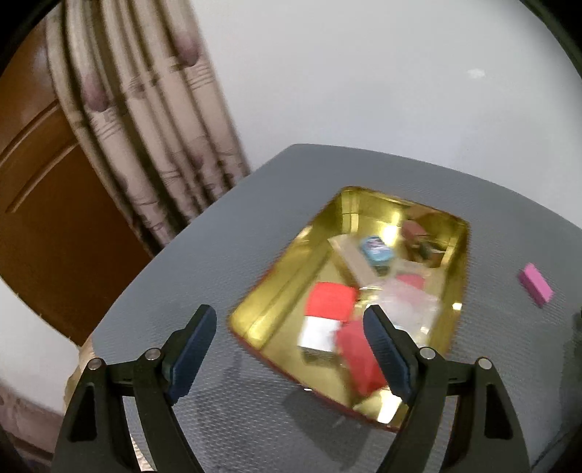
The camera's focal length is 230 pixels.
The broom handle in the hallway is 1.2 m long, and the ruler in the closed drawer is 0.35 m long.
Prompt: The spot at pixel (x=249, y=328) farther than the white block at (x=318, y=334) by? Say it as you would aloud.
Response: Twenty-six millimetres.

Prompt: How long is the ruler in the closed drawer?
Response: The ruler in the closed drawer is 0.35 m long.

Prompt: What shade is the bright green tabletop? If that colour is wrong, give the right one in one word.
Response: Grey

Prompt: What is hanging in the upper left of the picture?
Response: A patterned curtain

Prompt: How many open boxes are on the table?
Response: There is one open box on the table.

